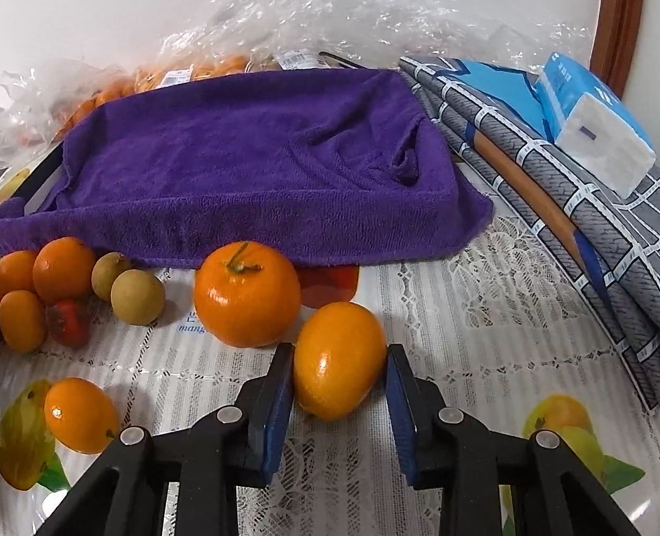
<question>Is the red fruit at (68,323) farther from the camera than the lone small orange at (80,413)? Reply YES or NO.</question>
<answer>YES.</answer>
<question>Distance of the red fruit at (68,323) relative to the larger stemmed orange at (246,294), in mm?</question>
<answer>99 mm.</answer>
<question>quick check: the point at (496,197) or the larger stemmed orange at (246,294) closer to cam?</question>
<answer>The larger stemmed orange at (246,294).</answer>
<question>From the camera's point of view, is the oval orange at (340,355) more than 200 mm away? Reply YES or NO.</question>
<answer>NO.</answer>
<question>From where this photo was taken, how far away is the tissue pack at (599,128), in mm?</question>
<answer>161 mm.</answer>
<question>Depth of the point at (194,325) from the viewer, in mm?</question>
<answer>140 mm.</answer>
